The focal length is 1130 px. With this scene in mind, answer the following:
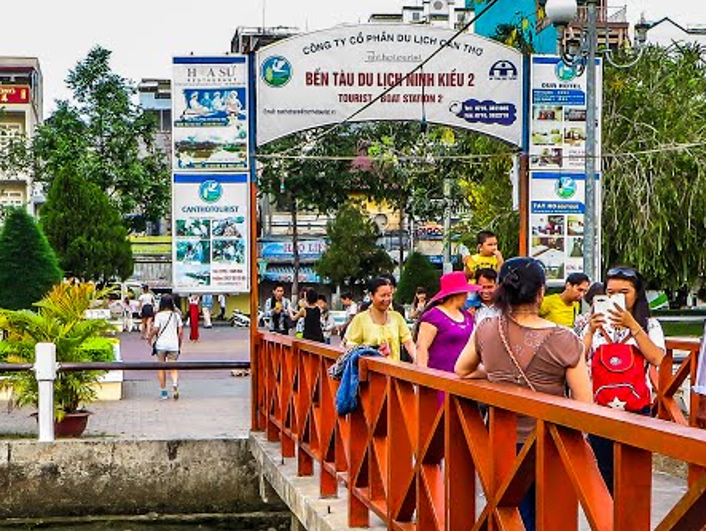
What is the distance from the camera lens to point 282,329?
19122 mm

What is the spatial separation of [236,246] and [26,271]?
15764 mm

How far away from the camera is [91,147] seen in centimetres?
4687

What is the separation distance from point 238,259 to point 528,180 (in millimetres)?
2552

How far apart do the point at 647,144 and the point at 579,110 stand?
17.2m

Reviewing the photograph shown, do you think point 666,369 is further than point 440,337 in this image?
Yes

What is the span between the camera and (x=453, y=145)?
125 feet

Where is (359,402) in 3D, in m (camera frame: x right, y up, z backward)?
(0.03, -0.72, -5.92)

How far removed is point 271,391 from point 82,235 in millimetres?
30517

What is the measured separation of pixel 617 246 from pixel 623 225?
21.5 inches

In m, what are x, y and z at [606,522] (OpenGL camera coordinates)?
(0.60, -0.61, -2.71)

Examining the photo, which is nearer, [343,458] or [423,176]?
[343,458]

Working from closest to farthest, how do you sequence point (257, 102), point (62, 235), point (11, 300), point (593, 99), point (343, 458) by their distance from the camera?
1. point (343, 458)
2. point (257, 102)
3. point (593, 99)
4. point (11, 300)
5. point (62, 235)

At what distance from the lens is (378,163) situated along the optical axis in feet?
135

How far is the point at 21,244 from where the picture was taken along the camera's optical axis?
23.8 m

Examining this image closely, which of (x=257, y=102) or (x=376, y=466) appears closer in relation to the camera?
(x=376, y=466)

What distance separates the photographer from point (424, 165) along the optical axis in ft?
134

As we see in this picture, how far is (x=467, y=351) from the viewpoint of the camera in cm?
434

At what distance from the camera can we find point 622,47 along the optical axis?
3180 cm

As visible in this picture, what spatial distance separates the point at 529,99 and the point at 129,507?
4989mm

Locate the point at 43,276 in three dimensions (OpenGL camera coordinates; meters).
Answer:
(-6.59, -0.22, -23.66)

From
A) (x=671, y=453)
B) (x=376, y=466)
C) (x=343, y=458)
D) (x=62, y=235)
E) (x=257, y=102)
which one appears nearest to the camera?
(x=671, y=453)

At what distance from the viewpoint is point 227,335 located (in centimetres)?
3405
